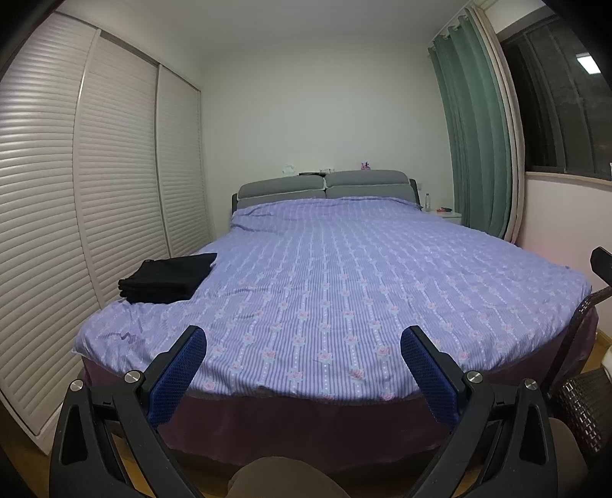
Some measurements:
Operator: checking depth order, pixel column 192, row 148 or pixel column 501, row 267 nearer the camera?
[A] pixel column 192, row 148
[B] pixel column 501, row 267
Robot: [B]
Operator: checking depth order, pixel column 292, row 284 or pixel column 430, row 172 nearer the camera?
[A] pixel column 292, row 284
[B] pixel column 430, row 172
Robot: [A]
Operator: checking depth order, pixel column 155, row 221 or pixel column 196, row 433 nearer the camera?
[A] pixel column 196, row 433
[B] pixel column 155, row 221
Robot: [A]
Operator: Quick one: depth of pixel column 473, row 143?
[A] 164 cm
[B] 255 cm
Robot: [A]
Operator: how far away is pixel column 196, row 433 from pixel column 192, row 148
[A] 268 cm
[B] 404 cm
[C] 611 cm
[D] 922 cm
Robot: [A]
